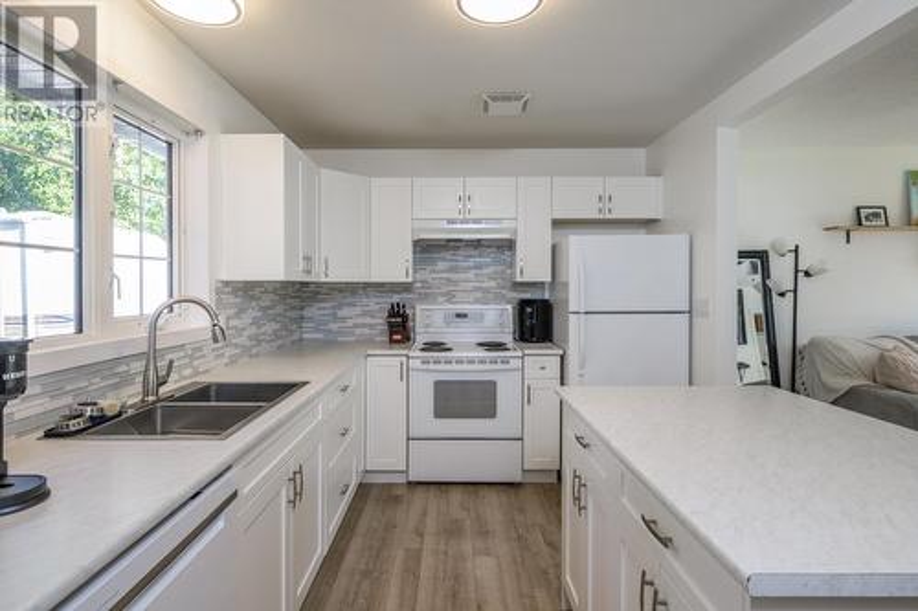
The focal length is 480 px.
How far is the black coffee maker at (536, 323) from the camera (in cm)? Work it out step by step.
Endpoints: (534, 298), (534, 343)
Physical size ~ 32.6 cm
Size in pixels = 343 - 298 = 45 px
Distance = focal length * physical size / size in pixels = 480 * 32.6 / 45 = 347.7 cm
